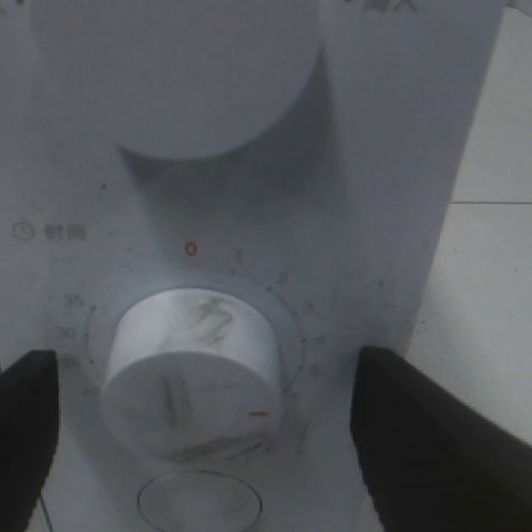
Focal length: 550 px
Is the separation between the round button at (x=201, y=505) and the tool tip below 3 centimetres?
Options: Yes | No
No
